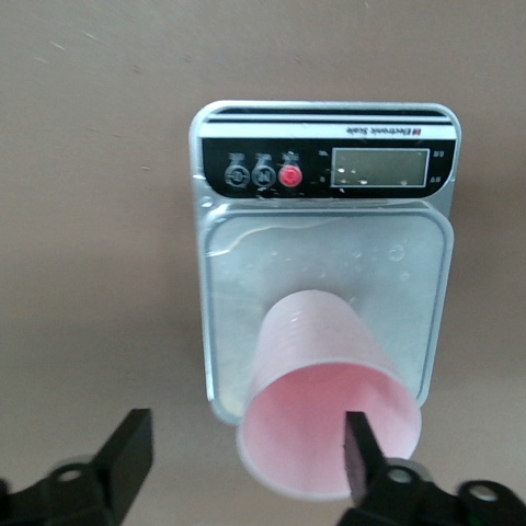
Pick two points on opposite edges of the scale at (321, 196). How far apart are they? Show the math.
Actual size ~ 14.5 cm
Edge pixels: (198, 262), (449, 262)
Size in the image = 449 - 198 = 251 px
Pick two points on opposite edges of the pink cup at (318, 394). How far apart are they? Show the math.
Actual size ~ 7.6 cm
Edge pixels: (237, 448), (383, 353)
Size in the image = sqrt((383 - 237)**2 + (448 - 353)**2) = 174 px
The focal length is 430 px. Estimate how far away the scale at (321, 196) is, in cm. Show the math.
Distance from the camera = focal length * actual size / size in the image = 430 * 14.5 / 251 = 24.8 cm
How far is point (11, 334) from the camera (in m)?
0.283
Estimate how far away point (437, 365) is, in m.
0.319
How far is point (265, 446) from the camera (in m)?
0.189
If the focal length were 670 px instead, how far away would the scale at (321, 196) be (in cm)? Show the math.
Distance from the camera = focal length * actual size / size in the image = 670 * 14.5 / 251 = 38.7 cm
